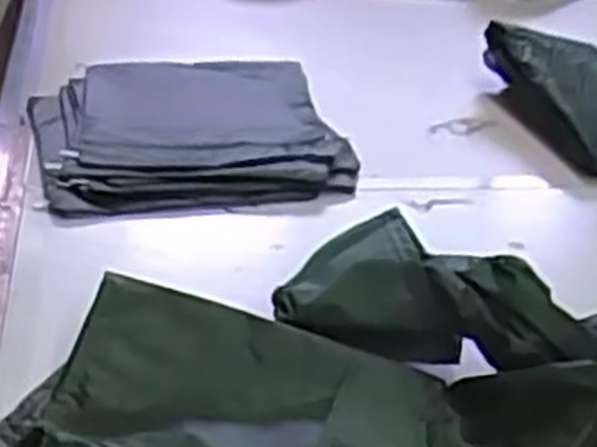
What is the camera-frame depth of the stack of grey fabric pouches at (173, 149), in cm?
109.9
